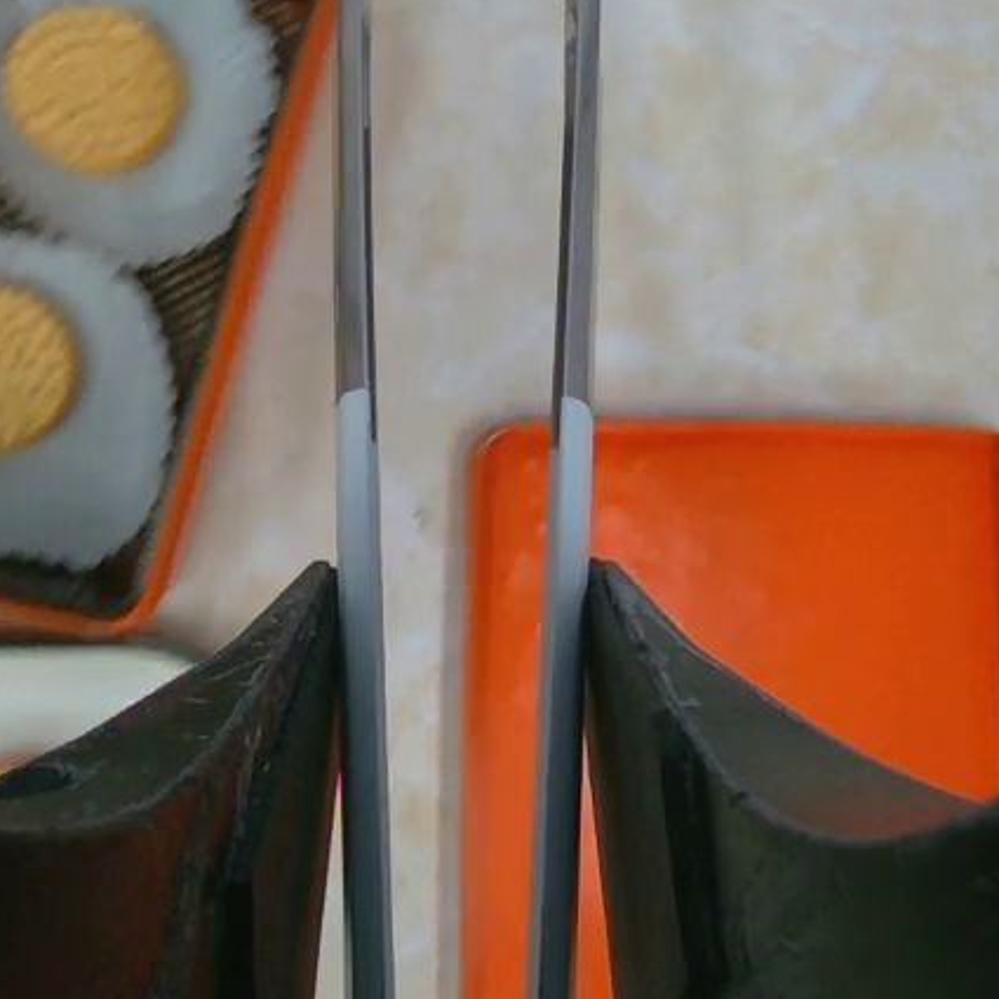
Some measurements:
* **the orange cookie at <90, 64> width:** 4.9 centimetres
* **distance from camera to the orange cookie at <90, 64>:** 28.7 centimetres
